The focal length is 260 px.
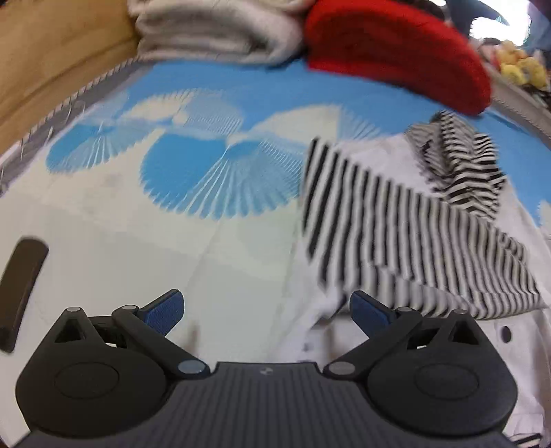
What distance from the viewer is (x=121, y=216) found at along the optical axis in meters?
0.28

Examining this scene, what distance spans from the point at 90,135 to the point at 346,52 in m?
0.65

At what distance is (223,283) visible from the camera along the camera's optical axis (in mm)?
238

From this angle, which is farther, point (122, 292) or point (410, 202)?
point (410, 202)

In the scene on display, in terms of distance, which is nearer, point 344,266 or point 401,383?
point 401,383

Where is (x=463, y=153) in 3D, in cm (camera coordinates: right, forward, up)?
(32.9, 32.9, 13.1)

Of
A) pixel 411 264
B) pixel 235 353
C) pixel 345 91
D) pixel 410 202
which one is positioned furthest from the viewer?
pixel 345 91

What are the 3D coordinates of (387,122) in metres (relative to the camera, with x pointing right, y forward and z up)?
(0.233, 0.438, 0.214)

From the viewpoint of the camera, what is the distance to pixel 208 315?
0.22m

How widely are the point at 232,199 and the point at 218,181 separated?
0.119 ft

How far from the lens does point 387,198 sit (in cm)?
28.6

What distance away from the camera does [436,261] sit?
0.24 metres

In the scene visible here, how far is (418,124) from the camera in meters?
0.40

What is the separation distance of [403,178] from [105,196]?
41.5 cm

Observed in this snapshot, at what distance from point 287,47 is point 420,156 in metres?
0.45

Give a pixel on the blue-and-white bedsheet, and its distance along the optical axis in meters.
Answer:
(193,172), 0.330 meters

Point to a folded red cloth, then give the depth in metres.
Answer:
(395,51), 0.481 metres

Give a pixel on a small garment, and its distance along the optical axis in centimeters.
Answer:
(406, 220), 26.8 centimeters

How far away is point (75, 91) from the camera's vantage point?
1.757 ft

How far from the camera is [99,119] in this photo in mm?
438
